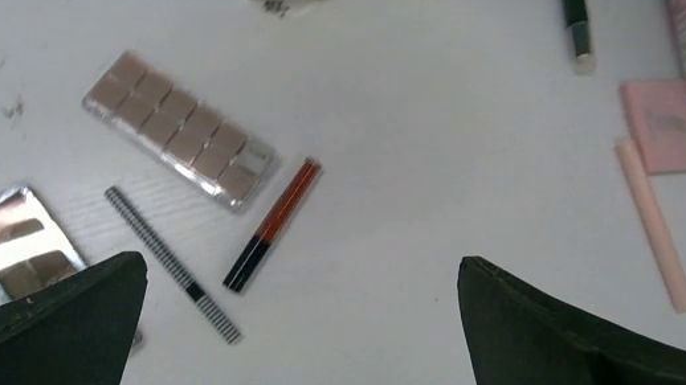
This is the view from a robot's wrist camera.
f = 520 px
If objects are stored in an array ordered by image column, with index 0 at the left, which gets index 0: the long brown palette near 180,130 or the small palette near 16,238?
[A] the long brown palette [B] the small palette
B

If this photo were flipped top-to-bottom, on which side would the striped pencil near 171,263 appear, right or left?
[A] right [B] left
B

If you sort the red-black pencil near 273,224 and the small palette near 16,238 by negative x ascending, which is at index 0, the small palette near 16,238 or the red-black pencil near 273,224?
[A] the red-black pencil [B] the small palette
A

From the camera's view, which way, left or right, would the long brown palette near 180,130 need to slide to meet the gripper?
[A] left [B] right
B

